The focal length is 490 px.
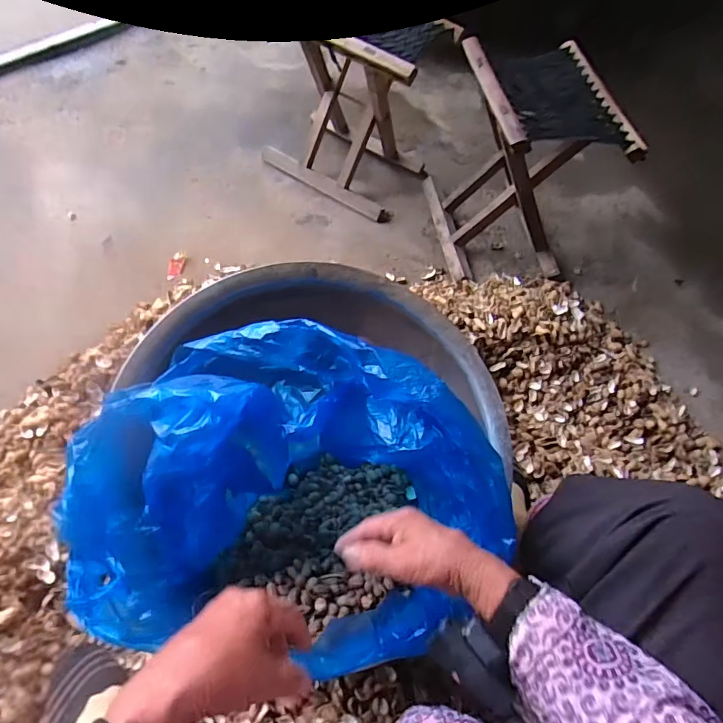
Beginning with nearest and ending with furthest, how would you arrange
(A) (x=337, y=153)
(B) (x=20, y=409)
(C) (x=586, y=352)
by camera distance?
(B) (x=20, y=409) → (C) (x=586, y=352) → (A) (x=337, y=153)

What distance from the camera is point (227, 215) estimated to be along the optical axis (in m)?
1.013

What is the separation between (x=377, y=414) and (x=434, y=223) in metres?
0.675

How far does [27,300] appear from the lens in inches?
33.82

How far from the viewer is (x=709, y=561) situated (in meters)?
0.353

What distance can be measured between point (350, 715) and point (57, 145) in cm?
117.0

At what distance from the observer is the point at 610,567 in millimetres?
406

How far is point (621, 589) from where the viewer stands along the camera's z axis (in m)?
0.388

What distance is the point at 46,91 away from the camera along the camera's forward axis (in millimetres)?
1097

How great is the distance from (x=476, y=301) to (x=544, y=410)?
0.724 feet

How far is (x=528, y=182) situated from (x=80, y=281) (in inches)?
33.02

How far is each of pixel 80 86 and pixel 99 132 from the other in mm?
143

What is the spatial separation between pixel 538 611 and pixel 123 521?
1.201 feet

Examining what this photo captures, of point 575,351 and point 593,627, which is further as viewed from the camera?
point 575,351

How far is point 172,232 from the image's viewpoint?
97.4 cm

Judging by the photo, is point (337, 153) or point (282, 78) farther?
point (282, 78)

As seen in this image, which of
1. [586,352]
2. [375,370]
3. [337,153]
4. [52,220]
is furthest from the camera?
[337,153]

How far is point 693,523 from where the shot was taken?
0.366 m

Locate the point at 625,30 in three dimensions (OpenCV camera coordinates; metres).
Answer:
(0.844, -1.056, 1.561)

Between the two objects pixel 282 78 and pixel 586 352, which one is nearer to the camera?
pixel 586 352

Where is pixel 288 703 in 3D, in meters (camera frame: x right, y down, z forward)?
(-0.088, 0.411, 0.588)

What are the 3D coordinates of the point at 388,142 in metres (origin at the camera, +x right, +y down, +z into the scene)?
(0.058, -0.473, 1.058)

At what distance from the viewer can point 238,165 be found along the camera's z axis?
1.080 meters
